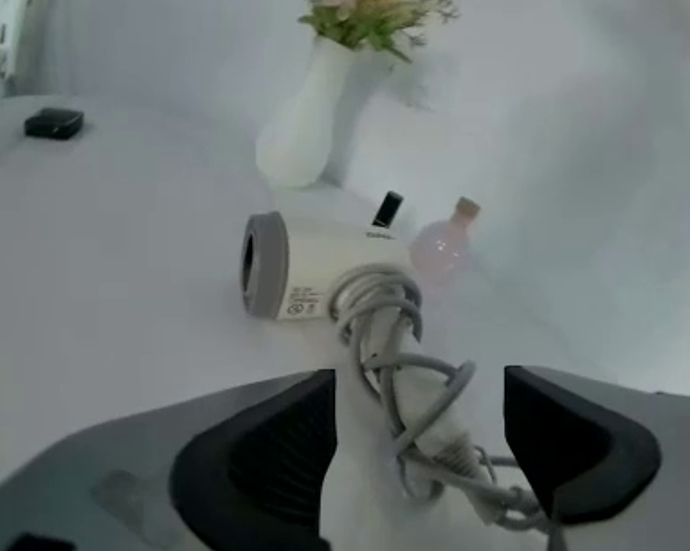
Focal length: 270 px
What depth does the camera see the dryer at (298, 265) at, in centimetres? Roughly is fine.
Looks like 16 centimetres.
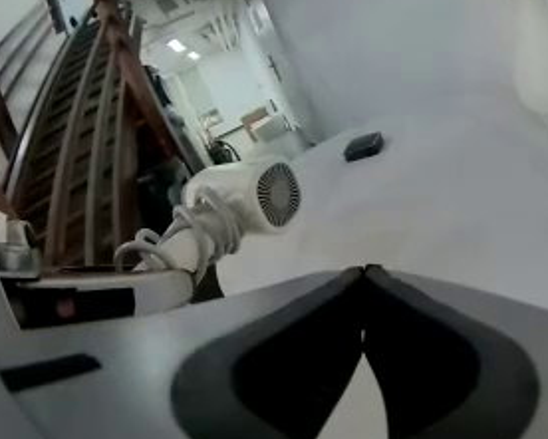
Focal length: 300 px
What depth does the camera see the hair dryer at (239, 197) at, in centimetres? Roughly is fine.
Looks like 26 centimetres.
